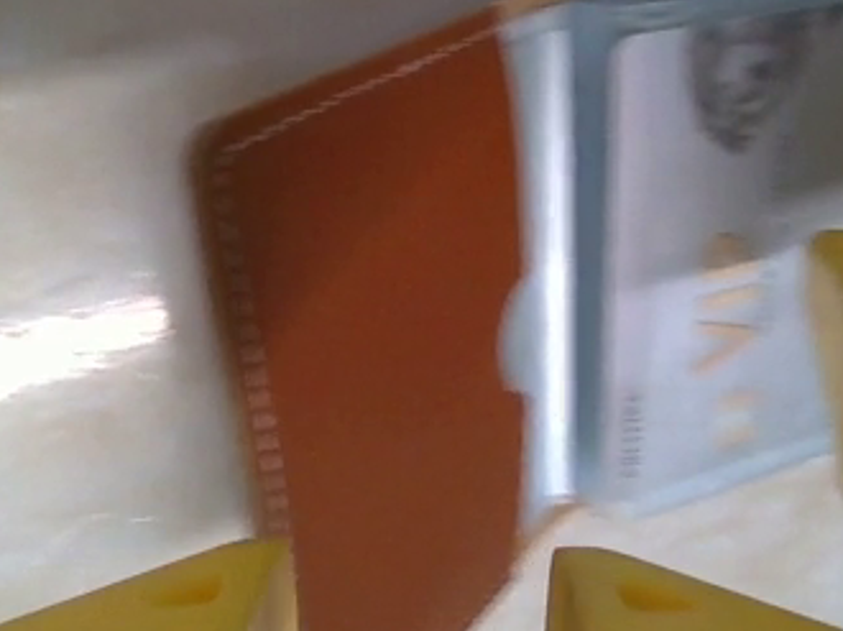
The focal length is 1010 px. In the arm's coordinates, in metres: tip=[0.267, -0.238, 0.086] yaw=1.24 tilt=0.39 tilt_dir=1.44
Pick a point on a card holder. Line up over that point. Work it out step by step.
Card holder: at (394, 279)
Spot straight below the gripper: (266, 313)
Gap right in the picture ~ 0.020 m
Gap up in the picture ~ 0.003 m
Picture right, in the arm's axes = (cos(yaw), sin(yaw)) = (cos(1.24), sin(1.24)) = (0.325, 0.946)
Picture up, in the arm's axes = (-sin(yaw), cos(yaw)) = (-0.946, 0.325)
Move = gap right * picture right + gap up * picture up = 0.020 * (0.325, 0.946) + 0.003 * (-0.946, 0.325) = (0.004, 0.020) m
Target = tip + move = (0.267, -0.238) + (0.004, 0.020) = (0.271, -0.218) m
Length of the move = sqrt(0.004**2 + 0.020**2) = 0.02040 m
Lined up already (within 0.02 m)? 0.02040 >= 0.02, so no
